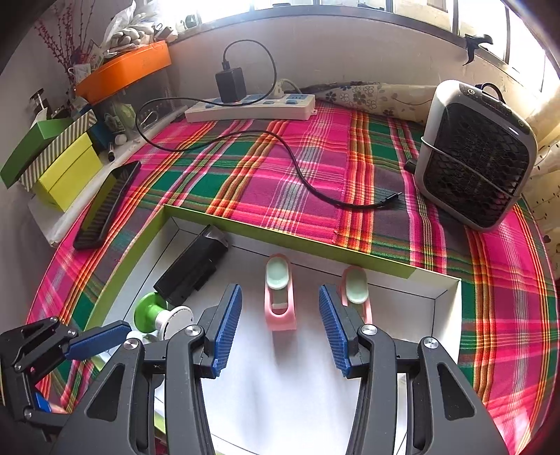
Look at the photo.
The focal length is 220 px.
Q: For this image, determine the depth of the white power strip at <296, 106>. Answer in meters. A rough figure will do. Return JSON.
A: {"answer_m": 0.30}
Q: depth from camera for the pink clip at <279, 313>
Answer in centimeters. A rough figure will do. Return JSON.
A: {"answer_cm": 12}
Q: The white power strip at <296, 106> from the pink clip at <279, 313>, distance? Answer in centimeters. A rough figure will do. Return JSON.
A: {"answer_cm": 31}
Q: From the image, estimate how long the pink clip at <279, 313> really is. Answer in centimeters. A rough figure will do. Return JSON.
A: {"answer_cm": 5}
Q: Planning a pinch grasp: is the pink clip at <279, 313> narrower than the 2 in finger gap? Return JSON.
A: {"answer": true}
